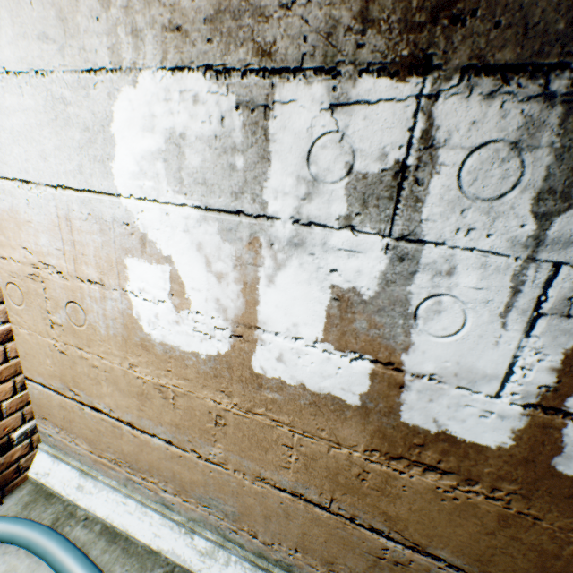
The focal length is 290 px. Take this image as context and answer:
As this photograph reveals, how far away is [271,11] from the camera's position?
0.62 meters

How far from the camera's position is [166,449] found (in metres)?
1.23

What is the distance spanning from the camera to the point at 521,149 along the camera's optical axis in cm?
55

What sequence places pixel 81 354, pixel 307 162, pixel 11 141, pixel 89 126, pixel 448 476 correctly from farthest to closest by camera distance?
1. pixel 81 354
2. pixel 11 141
3. pixel 89 126
4. pixel 448 476
5. pixel 307 162

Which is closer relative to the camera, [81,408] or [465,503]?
[465,503]

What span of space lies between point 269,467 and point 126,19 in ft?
4.68

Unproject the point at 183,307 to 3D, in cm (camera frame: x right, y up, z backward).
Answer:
(-35, -7, -96)

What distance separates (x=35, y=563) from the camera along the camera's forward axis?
1.27 metres

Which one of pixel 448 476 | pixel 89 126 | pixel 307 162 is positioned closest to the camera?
pixel 307 162

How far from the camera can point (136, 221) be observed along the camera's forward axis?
0.92 metres

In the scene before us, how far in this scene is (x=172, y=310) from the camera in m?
0.98

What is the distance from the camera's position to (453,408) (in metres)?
0.74

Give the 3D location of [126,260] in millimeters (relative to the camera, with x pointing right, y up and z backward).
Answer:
(-550, 91, -986)

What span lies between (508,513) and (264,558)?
988 millimetres

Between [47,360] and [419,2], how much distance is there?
182 centimetres

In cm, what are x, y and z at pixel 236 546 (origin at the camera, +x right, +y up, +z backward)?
(-22, -115, -126)

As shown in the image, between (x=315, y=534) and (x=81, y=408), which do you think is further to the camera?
(x=81, y=408)

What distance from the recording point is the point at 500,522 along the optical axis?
0.79 m

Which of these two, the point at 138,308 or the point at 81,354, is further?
the point at 81,354

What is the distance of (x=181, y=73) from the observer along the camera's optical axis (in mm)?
730

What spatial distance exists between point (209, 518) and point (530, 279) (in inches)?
59.5

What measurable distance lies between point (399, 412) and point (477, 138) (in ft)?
2.26

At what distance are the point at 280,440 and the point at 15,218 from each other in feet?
4.33
